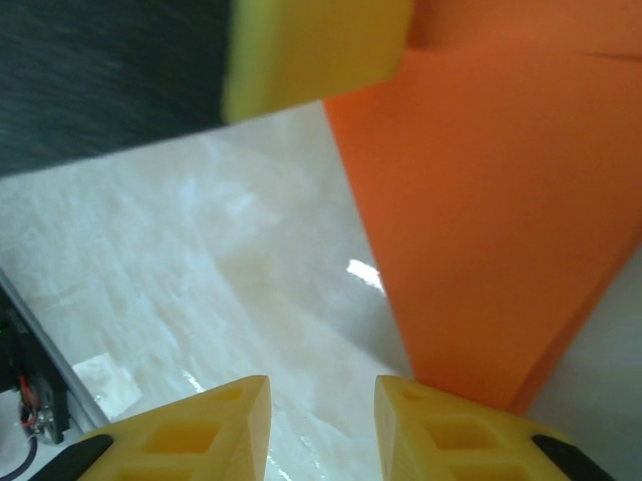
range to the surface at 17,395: 14.3 inches
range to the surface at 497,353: 3.2 inches
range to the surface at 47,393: 12.3 inches
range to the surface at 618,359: 2.6 inches
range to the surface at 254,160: 4.6 inches
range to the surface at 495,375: 3.2 inches
